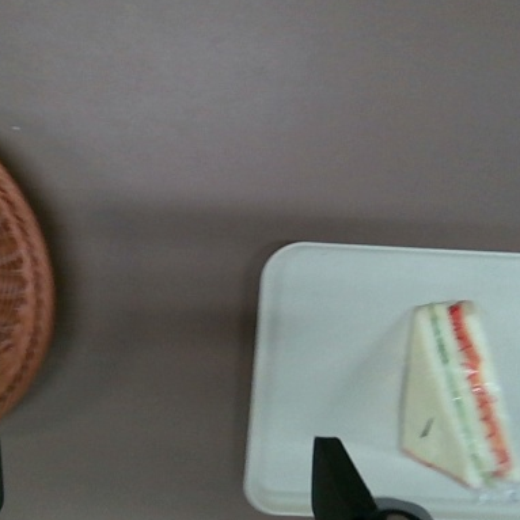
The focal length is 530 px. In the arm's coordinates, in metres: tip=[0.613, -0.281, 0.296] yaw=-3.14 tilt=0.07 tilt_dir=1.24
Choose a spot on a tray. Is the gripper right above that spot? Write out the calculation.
Tray: pixel (337, 303)
Where the gripper would land: (192, 254)
Gap right in the picture ≈ 0.125 m
Gap up in the picture ≈ -0.044 m
Picture right, in the arm's axes = (cos(yaw), sin(yaw)) = (cos(-3.14), sin(-3.14)) = (-1.000, -0.002)
Picture up, in the arm's axes = (-sin(yaw), cos(yaw)) = (0.002, -1.000)
Move = gap right * picture right + gap up * picture up = 0.125 * (-1.000, -0.002) + (-0.044) * (0.002, -1.000) = (-0.125, 0.044) m
Goal = tip + move = (0.613, -0.281) + (-0.125, 0.044) = (0.488, -0.237) m
Length of the move = sqrt((-0.125)^2 + 0.044^2) = 0.133 m
Lined up (within 0.02 m)? 0.133 >= 0.02, so no
